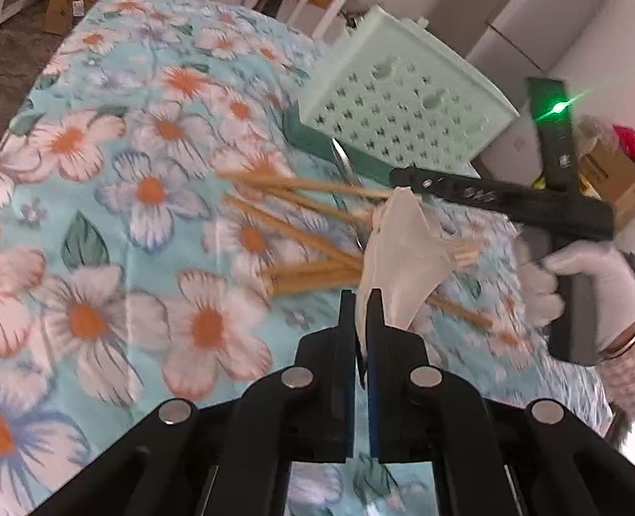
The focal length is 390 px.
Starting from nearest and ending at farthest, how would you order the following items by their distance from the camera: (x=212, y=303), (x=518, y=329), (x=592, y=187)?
(x=212, y=303) → (x=518, y=329) → (x=592, y=187)

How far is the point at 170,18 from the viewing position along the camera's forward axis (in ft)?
1.153

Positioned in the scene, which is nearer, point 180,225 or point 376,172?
point 180,225

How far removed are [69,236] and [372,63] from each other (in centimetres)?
25.1

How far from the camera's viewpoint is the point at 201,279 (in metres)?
0.199

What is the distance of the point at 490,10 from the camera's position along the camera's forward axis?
1.665m

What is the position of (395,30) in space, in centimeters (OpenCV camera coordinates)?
(5.7, -17.3, 25.9)

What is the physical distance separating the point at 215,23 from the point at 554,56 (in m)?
2.353

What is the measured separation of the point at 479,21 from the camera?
1.730 meters

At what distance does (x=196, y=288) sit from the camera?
0.635ft

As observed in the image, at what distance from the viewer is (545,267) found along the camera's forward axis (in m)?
0.255

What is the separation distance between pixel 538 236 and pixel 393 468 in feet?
0.641

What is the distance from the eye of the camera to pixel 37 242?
154 millimetres

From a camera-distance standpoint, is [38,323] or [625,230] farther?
[625,230]

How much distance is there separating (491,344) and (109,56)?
1.329 ft

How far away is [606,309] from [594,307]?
0.010 meters

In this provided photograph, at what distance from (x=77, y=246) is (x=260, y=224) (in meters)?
0.114

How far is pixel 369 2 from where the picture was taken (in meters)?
2.029

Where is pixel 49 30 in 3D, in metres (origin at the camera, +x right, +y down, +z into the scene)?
(-0.988, -0.741, 0.962)

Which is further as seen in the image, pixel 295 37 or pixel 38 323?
pixel 295 37

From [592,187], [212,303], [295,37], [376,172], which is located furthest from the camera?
[592,187]

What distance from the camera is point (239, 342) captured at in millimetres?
188

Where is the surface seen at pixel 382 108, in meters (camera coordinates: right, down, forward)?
(0.056, -0.130, 0.320)
